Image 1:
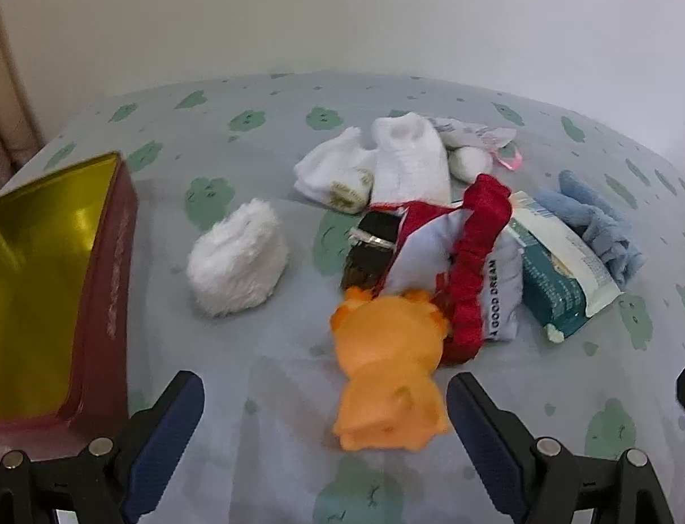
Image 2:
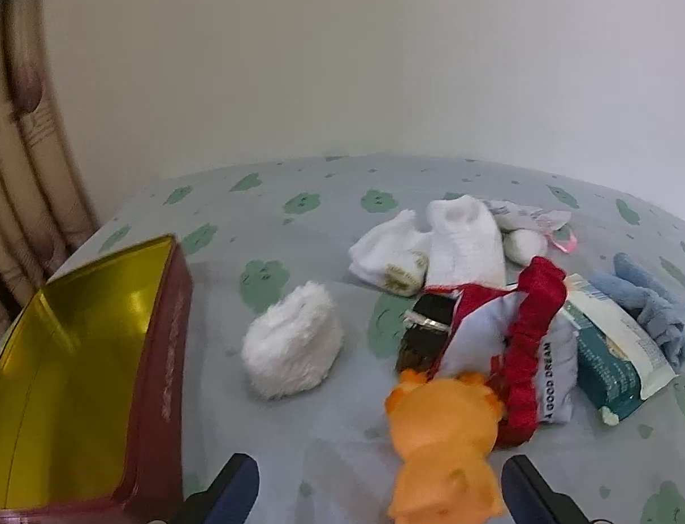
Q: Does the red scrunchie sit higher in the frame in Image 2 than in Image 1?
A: no
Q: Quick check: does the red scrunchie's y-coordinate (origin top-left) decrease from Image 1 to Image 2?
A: no
